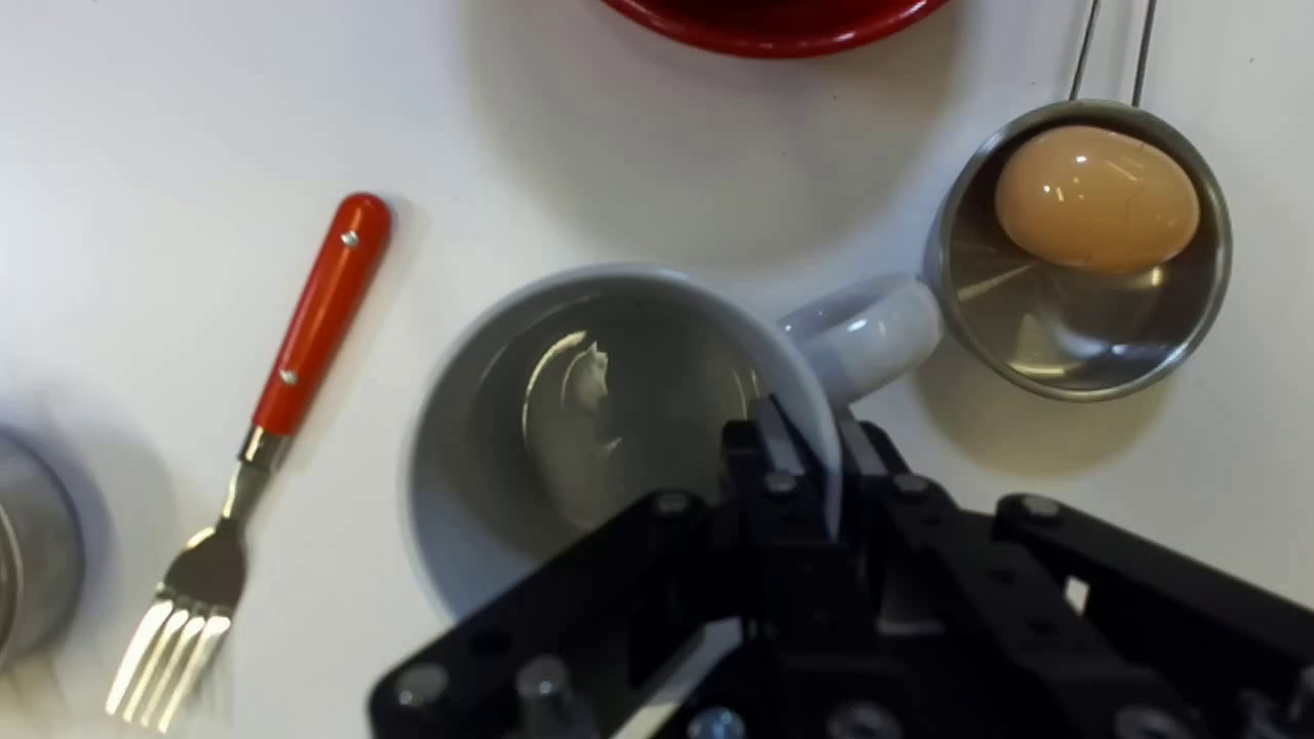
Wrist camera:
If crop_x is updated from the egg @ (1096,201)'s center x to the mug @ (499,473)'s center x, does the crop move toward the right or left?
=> left
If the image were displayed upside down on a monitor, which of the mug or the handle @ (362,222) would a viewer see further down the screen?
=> the handle
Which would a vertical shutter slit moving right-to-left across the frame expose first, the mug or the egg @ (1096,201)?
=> the egg
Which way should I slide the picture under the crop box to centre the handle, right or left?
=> right
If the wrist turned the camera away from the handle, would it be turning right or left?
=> right
